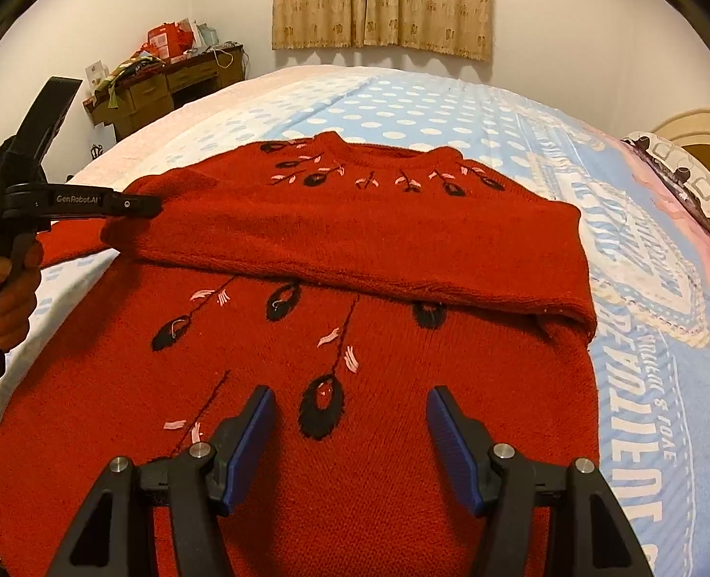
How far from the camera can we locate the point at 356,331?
14.8 cm

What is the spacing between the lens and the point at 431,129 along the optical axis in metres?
0.40

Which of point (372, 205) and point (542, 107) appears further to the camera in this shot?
point (542, 107)

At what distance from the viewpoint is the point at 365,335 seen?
14.7cm

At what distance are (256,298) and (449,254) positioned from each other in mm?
121

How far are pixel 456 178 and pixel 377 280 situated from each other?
0.569ft

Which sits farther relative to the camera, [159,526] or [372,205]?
[372,205]

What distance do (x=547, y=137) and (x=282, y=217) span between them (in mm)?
578

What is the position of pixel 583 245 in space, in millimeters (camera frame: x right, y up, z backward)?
(226, 48, -226)

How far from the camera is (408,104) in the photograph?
50.2 centimetres

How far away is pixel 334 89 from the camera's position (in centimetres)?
59.2

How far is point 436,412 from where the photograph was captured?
96mm

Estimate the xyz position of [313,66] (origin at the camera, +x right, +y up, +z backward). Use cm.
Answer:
(-17.7, 99.4, -103.4)

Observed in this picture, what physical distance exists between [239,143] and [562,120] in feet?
3.03

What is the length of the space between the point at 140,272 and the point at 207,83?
2305 mm

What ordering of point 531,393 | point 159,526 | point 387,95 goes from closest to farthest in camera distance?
point 159,526 → point 531,393 → point 387,95

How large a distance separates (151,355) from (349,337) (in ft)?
0.37

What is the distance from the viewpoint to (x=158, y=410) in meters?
0.11

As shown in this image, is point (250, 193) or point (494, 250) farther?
point (250, 193)

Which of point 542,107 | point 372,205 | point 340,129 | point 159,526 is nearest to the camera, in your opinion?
point 159,526

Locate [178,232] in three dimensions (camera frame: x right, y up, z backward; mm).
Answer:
(-134, 45, -195)

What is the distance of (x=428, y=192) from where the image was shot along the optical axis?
254mm

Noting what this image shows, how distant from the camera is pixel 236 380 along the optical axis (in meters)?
0.13
